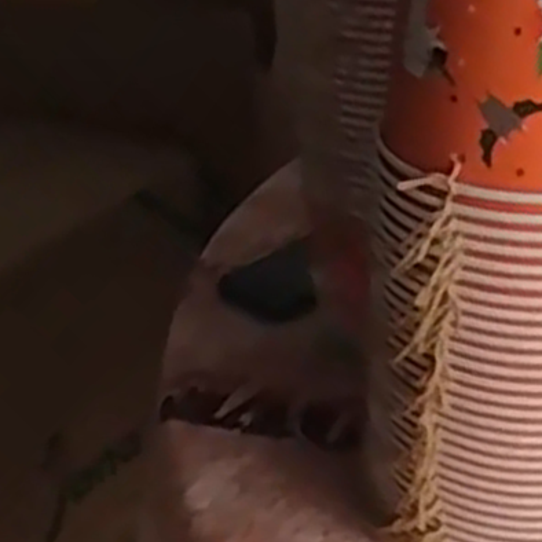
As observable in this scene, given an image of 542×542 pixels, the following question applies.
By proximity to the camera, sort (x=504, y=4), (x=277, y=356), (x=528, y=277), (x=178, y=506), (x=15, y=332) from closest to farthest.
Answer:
(x=504, y=4), (x=528, y=277), (x=178, y=506), (x=277, y=356), (x=15, y=332)

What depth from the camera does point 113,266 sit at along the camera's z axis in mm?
1486

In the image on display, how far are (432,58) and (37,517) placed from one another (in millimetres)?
1187

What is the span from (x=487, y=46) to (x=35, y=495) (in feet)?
3.934

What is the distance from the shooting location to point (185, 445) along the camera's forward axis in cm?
71.6

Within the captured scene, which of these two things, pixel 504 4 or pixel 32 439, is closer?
pixel 504 4

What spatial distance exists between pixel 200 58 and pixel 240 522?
118.5 cm

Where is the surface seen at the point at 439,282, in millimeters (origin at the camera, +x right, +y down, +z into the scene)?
(80, 6, 520)

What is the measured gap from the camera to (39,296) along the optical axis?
4.658 ft

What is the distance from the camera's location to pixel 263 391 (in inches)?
29.71

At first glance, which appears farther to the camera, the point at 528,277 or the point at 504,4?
the point at 528,277

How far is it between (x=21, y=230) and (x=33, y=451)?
1.073 feet

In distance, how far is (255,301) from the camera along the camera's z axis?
860 mm

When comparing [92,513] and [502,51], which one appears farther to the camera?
[92,513]

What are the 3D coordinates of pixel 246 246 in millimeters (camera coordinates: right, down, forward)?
(-22, -21, 964)

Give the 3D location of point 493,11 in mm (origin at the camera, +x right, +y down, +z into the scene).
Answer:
(94, -109, 468)

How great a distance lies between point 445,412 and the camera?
0.560 m

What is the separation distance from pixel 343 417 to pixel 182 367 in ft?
0.449

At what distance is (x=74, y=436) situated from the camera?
153.0 cm

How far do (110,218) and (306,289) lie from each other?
0.657 meters

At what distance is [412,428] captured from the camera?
0.570 m

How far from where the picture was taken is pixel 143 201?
148.5 centimetres

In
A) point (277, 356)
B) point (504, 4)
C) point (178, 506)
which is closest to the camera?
point (504, 4)
